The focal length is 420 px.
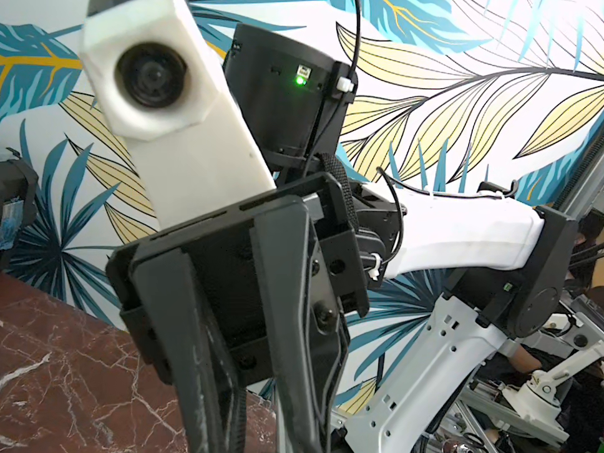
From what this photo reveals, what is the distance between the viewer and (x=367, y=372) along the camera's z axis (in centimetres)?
82.4

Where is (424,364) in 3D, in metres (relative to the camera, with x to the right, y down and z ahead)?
(0.127, 0.138, 0.449)

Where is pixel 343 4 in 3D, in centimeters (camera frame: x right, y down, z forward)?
(6.0, -31.8, 67.1)

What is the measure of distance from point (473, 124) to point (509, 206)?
37.6 centimetres

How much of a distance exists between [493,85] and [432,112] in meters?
0.10

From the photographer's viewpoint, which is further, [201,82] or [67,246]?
[67,246]

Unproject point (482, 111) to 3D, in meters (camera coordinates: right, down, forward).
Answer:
(0.292, -0.175, 0.728)

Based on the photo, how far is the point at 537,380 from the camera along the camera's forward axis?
1.32 m

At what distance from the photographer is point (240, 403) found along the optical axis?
0.518 ft

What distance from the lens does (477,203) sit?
37.7cm

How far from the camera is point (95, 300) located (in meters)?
0.74

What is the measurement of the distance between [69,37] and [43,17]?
46 millimetres

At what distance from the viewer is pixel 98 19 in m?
0.12

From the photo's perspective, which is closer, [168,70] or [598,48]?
[168,70]

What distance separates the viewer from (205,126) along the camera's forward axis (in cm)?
13.9

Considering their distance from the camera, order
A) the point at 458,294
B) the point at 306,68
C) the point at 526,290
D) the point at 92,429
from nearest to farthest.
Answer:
the point at 306,68 → the point at 526,290 → the point at 458,294 → the point at 92,429

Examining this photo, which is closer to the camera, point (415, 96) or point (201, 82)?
point (201, 82)

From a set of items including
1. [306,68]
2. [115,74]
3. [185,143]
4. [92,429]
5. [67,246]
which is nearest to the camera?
[115,74]

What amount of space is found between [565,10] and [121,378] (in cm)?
85.9

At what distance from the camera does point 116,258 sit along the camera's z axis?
6.59 inches

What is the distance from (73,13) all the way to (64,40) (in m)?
0.04

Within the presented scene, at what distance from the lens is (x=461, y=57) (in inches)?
27.77

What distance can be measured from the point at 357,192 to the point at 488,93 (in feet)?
1.72
